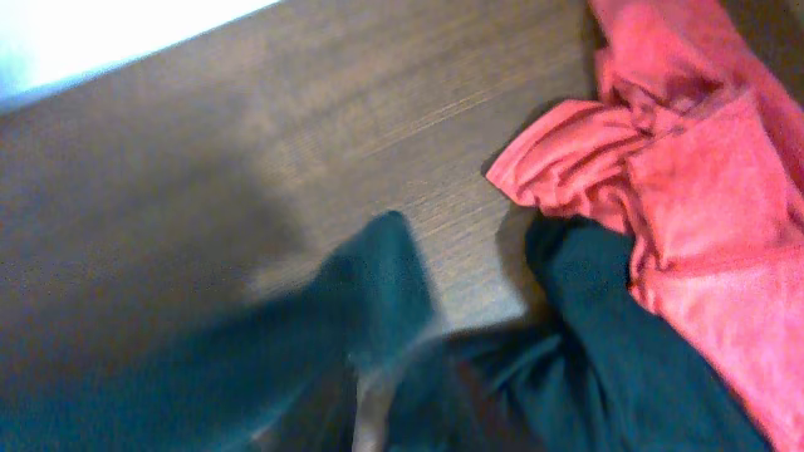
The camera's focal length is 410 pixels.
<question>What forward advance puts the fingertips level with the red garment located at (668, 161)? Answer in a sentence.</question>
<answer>The approach-axis offset between the TCP and the red garment located at (668, 161) is 0.215 m.</answer>
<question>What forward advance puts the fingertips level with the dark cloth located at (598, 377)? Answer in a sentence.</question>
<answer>The approach-axis offset between the TCP and the dark cloth located at (598, 377) is 0.135 m.</answer>
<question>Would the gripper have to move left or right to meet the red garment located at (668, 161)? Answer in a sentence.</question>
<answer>To bring the tool in line with the red garment located at (668, 161), nudge it right.</answer>
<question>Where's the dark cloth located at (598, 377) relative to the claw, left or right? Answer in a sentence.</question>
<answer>To grasp the dark cloth located at (598, 377), the jaws have to slide right.</answer>
